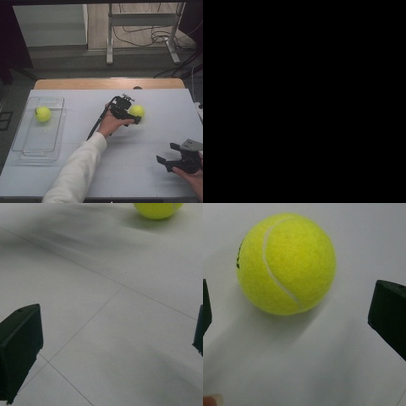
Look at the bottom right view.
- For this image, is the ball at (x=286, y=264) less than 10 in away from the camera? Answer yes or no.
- yes
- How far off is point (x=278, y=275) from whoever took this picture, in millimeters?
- 100 mm
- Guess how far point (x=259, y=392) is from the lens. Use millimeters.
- 124 mm
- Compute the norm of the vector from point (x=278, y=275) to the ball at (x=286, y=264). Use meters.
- 0.007 m
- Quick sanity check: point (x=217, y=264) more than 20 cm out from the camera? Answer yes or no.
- no
